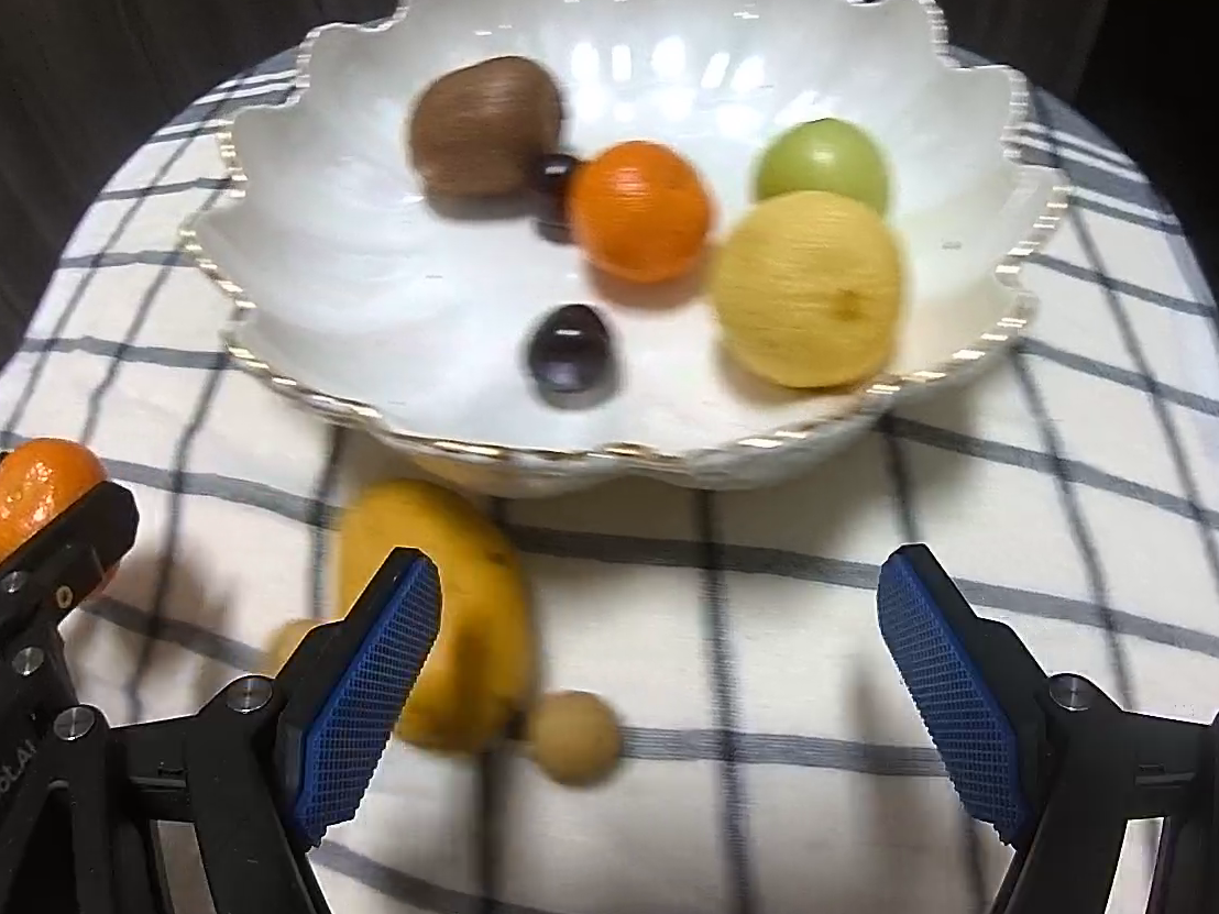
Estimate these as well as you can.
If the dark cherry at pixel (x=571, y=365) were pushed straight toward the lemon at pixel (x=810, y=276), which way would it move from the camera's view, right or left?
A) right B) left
A
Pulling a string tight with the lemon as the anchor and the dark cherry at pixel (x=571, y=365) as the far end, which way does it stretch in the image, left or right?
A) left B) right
A
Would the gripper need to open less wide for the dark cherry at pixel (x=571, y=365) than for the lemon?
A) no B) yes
B
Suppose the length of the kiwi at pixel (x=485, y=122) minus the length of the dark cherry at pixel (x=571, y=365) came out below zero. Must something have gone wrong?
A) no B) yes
B
